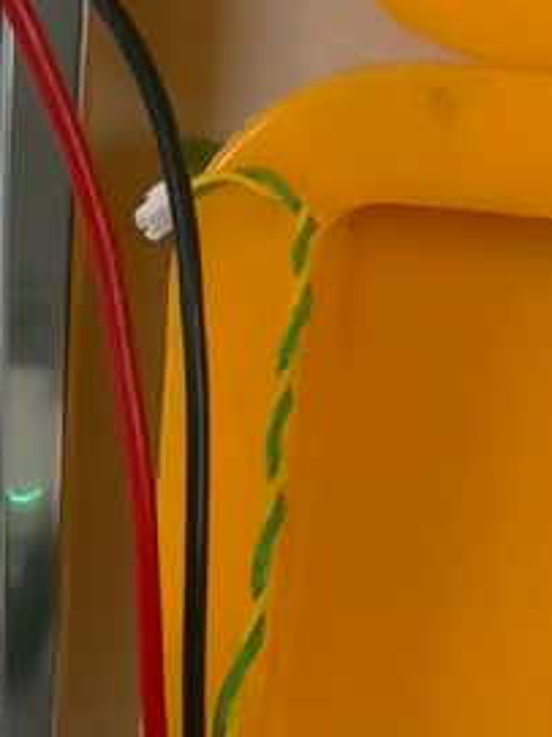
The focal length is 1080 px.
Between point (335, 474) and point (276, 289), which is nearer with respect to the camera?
point (276, 289)

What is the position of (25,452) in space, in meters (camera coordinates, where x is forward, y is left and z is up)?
(0.187, 0.044, -0.015)

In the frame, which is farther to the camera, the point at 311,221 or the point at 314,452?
the point at 314,452

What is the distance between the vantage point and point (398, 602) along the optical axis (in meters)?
0.213

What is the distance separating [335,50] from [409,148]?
7.0 centimetres

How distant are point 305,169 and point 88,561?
0.122 m

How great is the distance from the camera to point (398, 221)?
191 mm

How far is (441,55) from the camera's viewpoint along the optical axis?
0.137 metres

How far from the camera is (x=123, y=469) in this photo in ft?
0.694

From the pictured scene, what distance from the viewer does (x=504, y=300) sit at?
194 millimetres

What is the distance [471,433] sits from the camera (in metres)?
0.201

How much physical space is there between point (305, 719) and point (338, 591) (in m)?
0.032

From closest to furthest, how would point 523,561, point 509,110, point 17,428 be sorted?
point 509,110 → point 17,428 → point 523,561

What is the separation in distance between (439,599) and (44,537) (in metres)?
0.079

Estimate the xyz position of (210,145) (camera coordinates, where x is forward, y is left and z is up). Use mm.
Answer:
(191, 12, 38)

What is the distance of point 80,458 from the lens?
0.695ft

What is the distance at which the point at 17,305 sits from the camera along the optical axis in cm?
18.3
